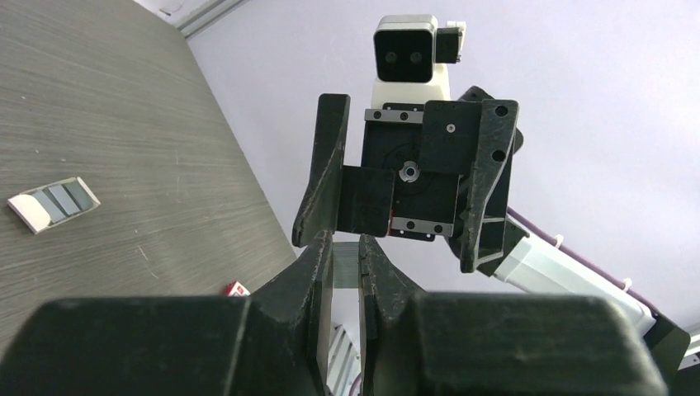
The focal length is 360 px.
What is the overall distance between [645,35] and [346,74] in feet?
1.82

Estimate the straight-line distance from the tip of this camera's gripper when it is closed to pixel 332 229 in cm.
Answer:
9.5

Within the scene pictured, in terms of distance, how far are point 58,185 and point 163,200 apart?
0.14m

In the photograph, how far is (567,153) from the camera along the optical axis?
0.67 metres

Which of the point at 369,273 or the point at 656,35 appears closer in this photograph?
the point at 369,273

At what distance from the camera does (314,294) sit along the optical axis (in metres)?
0.09

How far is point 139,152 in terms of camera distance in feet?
1.42

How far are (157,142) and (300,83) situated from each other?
348mm

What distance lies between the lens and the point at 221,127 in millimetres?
699

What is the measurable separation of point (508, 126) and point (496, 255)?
80 millimetres

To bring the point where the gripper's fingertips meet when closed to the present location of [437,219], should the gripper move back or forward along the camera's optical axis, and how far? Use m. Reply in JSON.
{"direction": "forward", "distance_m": 0.107}

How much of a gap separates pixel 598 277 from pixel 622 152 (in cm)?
41.6

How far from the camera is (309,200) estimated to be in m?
0.20

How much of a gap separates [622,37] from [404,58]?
2.096 ft

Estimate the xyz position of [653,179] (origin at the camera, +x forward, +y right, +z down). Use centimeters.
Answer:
(64.8, 55.7, -3.8)

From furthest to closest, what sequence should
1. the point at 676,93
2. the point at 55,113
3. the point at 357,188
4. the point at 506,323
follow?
the point at 676,93 > the point at 55,113 > the point at 357,188 > the point at 506,323

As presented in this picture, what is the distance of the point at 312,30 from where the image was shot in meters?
0.73

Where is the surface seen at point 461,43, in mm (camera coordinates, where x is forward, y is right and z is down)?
(241, 76, -107)

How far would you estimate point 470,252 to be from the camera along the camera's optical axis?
6.63 inches

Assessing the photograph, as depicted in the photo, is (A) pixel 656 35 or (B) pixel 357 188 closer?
(B) pixel 357 188

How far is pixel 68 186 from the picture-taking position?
304 mm

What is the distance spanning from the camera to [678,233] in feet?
2.11

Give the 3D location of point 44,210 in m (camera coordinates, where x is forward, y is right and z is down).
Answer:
(0.268, -0.232, 0.008)

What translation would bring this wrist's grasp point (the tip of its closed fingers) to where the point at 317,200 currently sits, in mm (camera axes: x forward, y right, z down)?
(58, -16, -18)

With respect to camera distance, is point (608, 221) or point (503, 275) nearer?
point (503, 275)

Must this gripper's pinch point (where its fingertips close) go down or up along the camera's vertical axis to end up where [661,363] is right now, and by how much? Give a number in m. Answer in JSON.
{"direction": "down", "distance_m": 0.144}

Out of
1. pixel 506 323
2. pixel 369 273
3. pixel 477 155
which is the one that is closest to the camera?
pixel 506 323
